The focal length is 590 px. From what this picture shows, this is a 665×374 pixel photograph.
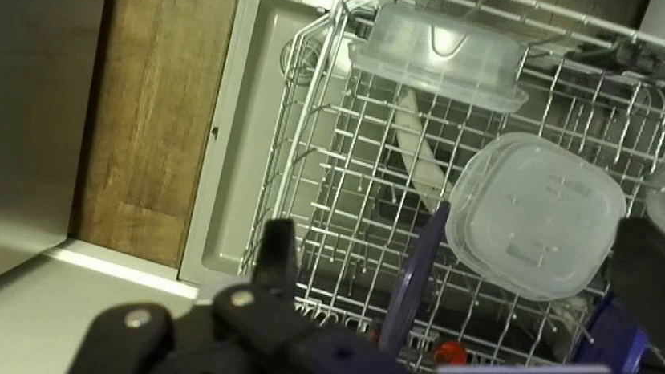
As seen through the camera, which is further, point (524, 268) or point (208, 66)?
point (208, 66)

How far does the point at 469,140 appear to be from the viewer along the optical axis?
67.6 cm

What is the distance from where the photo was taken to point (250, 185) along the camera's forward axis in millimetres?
1071

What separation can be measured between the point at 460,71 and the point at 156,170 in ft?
3.060

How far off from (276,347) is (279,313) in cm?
1.7

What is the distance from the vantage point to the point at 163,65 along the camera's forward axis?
123.3cm

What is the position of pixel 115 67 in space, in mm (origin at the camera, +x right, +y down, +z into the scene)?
(-451, -249, 1241)

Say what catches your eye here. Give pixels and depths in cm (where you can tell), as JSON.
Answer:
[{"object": "wood floor", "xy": [156, 132], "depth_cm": 126.4}, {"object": "clear container", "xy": [439, 54]}]

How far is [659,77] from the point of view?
54.9cm

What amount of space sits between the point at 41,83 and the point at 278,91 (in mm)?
400

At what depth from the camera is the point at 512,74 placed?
499 mm

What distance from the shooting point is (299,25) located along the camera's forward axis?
1011 millimetres

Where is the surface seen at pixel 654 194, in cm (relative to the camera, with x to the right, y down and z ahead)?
(34.0, 0.8, 61.2)

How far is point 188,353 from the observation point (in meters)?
0.110

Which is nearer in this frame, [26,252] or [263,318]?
[263,318]

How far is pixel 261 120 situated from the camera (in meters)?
1.047

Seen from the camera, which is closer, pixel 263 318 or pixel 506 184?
pixel 263 318

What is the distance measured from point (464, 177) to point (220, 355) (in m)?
0.506
